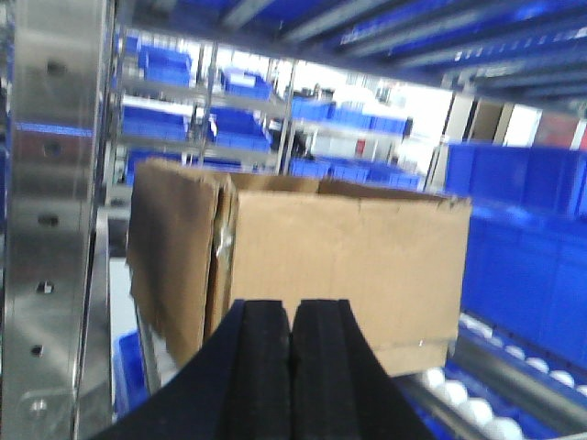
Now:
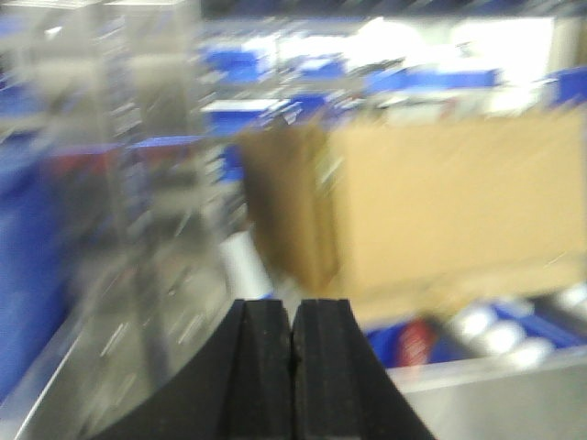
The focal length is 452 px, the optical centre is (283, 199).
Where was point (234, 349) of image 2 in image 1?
on the gripper
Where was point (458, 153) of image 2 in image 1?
[357, 230]
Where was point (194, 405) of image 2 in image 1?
on the gripper
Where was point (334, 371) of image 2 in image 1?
on the gripper
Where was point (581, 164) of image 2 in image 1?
[462, 252]
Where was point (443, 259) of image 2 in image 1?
hidden
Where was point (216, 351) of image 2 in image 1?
on the gripper
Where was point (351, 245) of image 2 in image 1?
hidden
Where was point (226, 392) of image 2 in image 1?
on the gripper
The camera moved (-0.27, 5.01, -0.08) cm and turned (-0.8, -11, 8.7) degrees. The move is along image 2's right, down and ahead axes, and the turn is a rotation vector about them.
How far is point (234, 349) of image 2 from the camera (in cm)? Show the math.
Same point in image 1: it moves with the camera, so can't triangulate
Depth ≈ 8.8 cm
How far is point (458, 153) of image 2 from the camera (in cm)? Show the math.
Same point in image 1: (357, 230)
Lens distortion: small
With the camera's turn undone = (357, 230) rotated by (0.8, 11, -8.7) degrees = (453, 206)
Disparity in y = 206 - 153 = 53 px
Pixels from centre = 206 - 199 = 7 px
Depth = (focal length · move down - pixels from centre · move ahead) / disparity = (452 · 5.01 - 7 · (-0.08)) / 53 = (2264.52 - (-0.56)) / 53 = 2265.08 / 53 = 42.7 cm
